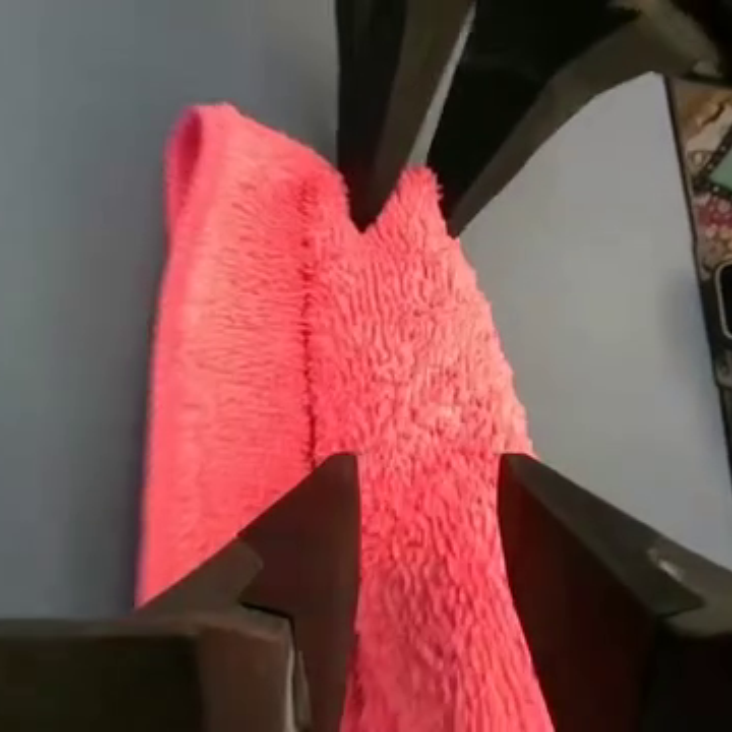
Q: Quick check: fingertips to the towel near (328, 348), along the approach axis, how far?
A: approx. 33 millimetres
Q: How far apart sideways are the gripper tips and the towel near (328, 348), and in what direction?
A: left by 18 millimetres
